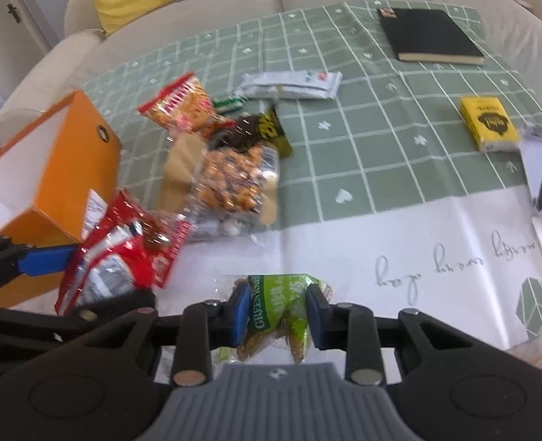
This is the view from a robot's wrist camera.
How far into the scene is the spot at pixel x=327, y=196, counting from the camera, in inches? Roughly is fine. 11 in
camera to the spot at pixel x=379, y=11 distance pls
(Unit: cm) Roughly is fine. 45 cm
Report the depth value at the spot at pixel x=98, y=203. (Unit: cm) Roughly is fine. 31 cm
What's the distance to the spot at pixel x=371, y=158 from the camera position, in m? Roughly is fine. 0.28 m
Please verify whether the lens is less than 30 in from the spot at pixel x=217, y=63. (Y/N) Y
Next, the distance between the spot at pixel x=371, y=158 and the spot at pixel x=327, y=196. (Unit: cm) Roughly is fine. 6 cm
